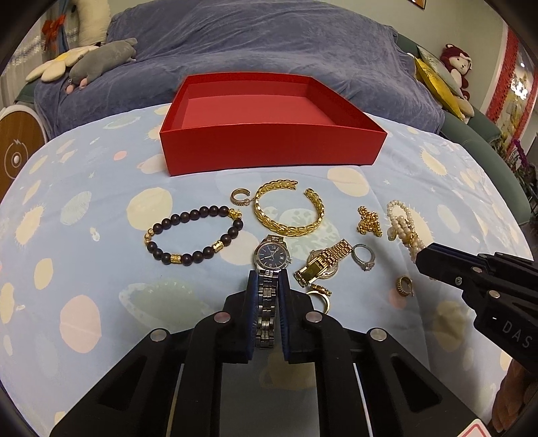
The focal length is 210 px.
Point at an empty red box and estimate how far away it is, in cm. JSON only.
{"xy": [269, 148], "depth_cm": 18.8}
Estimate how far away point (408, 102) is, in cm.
74.8
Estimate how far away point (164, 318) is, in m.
0.109
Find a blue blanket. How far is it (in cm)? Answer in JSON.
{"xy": [269, 50], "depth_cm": 78.5}
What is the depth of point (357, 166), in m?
0.234
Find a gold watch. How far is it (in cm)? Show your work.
Pixel: (322, 265)
Endpoints: (311, 253), (335, 273)
Span in pixels = √((335 - 311)² + (273 - 253)²) = 31 px
Physical span ≈ 2.3 cm
Distance = focal length × physical span / span in pixels = 210 × 2.3 / 31 = 15.6 cm
